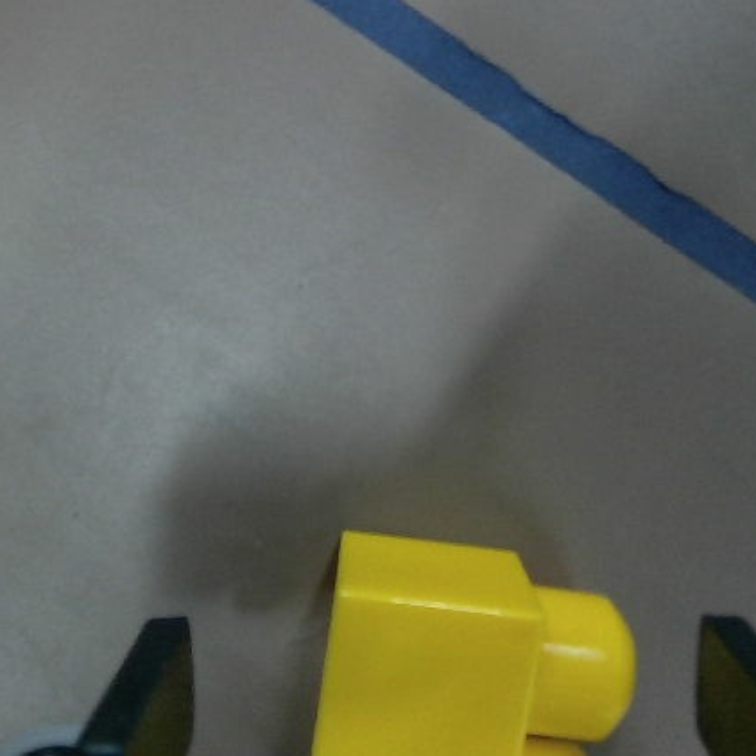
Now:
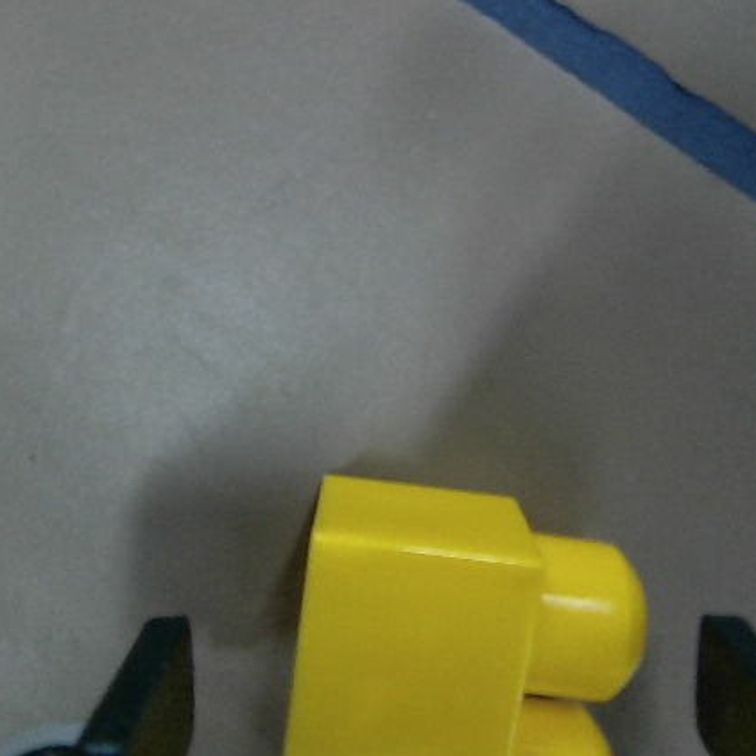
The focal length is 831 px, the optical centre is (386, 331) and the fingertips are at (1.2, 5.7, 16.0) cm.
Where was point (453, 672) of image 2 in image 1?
[463, 713]
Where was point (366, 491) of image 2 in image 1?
[383, 548]
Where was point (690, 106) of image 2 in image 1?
[673, 202]
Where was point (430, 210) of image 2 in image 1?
[442, 293]
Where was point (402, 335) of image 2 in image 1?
[414, 404]
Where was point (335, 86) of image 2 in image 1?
[359, 184]
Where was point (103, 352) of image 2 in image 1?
[143, 419]
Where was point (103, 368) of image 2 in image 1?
[143, 433]
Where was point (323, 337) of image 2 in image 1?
[343, 406]
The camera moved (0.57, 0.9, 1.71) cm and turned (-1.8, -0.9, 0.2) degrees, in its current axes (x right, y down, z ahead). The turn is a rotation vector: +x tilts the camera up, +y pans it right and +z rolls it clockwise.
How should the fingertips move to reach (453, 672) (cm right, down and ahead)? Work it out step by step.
Match in image 1: (463, 713)
Lens distortion: small
Corrected for the turn = (463, 713) rotated by (1.8, 0.9, -0.2) degrees = (476, 682)
Shift in x = 476 - 453 = 23 px
Pixels from centre = 476 - 386 = 90 px
Depth = (focal length * move right - pixels from centre * move ahead) / shift = (831 * 0.57 - 90 * 1.71) / 23 = (473.67 - 153.9) / 23 = 319.77 / 23 = 13.9 cm
Right of the camera = (x - centre x) * depth / focal length = (453 - 386) * 13.9 / 831 = 1.1 cm
Down from the camera = (y - centre y) * depth / focal length = (672 - 331) * 13.9 / 831 = 5.7 cm
From the fingertips = (right, down, depth) - fingertips = (1.1, 5.7, 13.9) - (1.2, 5.7, 16.0) = (-0.1, 0.0, -2.1) cm
Between the fingers? yes
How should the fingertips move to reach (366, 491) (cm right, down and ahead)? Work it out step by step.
Match in image 1: (383, 548)
Lens distortion: small
Corrected for the turn = (383, 548) rotated by (1.8, 0.9, -0.2) degrees = (397, 520)
Shift in x = 397 - 366 = 31 px
Pixels from centre = 397 - 386 = 11 px
Depth = (focal length * move right - pixels from centre * move ahead) / shift = (831 * 0.57 - 11 * 1.71) / 31 = (473.67 - 18.81) / 31 = 454.86 / 31 = 14.7 cm
Right of the camera = (x - centre x) * depth / focal length = (366 - 386) * 14.7 / 831 = -0.4 cm
Down from the camera = (y - centre y) * depth / focal length = (491 - 331) * 14.7 / 831 = 2.8 cm
From the fingertips = (right, down, depth) - fingertips = (-0.4, 2.8, 14.7) - (1.2, 5.7, 16.0) = (-1.6, -2.9, -1.3) cm
Between the fingers? no
